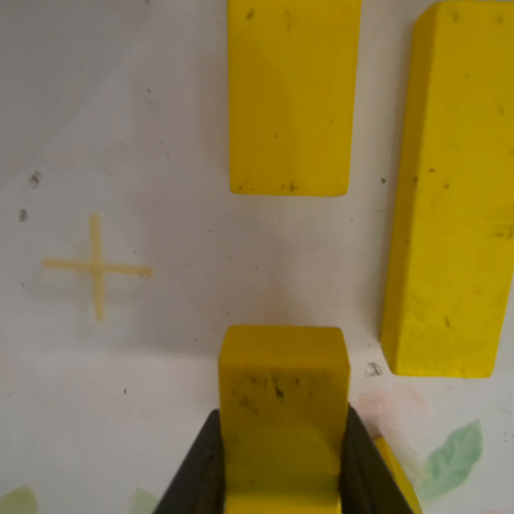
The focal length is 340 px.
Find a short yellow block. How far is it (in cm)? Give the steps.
Position in the image: (284, 368)
Endpoints: (222, 437), (342, 437)
Span in the image = 342 - 222 = 120 px
Actual span ≈ 2.9 cm
Distance = focal length × actual span / span in the image = 340 × 2.9 / 120 = 8.2 cm
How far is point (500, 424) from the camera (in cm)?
12.1
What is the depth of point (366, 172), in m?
0.096
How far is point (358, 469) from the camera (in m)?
0.072
